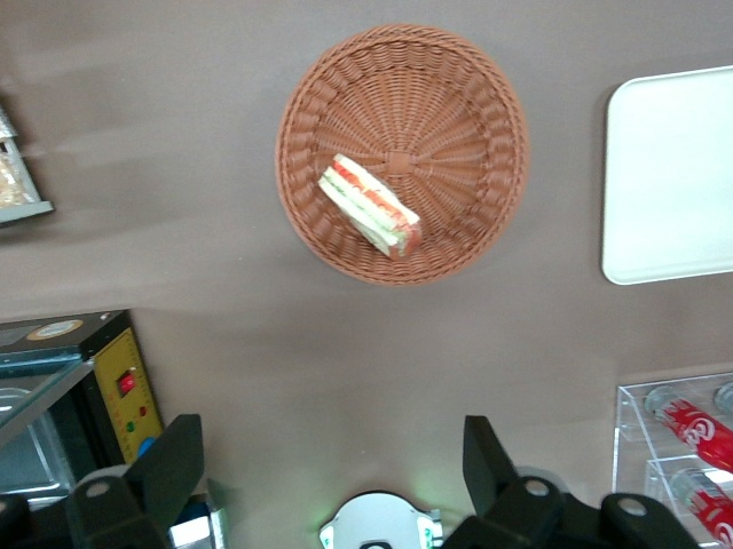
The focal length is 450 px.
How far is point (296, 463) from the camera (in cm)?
70.5
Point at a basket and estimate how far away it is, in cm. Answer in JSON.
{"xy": [446, 109], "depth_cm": 53.7}
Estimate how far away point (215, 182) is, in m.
0.570
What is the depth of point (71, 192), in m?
0.571
